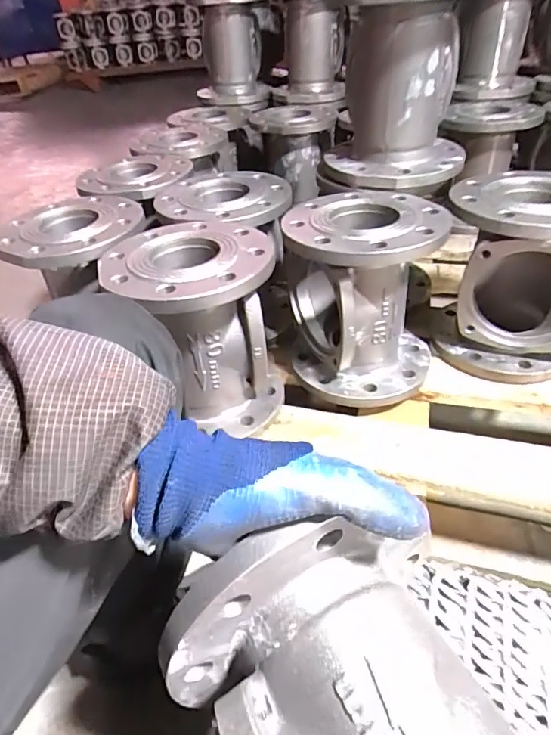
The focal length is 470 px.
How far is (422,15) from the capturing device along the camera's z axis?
1.615ft

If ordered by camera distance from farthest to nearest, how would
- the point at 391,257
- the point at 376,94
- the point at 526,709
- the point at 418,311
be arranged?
the point at 418,311, the point at 376,94, the point at 391,257, the point at 526,709

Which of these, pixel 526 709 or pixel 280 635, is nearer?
pixel 280 635

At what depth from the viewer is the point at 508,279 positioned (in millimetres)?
678

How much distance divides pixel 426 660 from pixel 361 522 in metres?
0.08

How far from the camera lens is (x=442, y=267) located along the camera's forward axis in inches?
34.82

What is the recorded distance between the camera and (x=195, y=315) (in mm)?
501

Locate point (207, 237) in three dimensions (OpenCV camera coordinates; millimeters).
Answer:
(-81, -155, 549)

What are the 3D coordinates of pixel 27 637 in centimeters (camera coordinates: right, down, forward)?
(-13.4, 14.6, 25.6)

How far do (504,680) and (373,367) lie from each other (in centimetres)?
35.5

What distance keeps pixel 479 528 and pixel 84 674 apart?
52.6cm

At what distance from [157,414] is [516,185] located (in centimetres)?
56.8

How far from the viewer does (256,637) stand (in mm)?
272

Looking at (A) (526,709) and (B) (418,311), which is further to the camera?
(B) (418,311)

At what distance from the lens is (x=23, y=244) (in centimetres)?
57.1

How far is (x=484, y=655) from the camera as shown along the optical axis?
1.258ft

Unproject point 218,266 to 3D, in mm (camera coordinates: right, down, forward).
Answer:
(-60, -105, 483)

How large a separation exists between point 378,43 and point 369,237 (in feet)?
0.89

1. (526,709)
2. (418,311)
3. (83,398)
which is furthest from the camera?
(418,311)

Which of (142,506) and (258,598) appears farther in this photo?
(258,598)

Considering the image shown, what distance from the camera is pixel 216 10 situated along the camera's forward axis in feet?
3.23

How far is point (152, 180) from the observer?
72.9 cm

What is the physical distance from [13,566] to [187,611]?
99mm
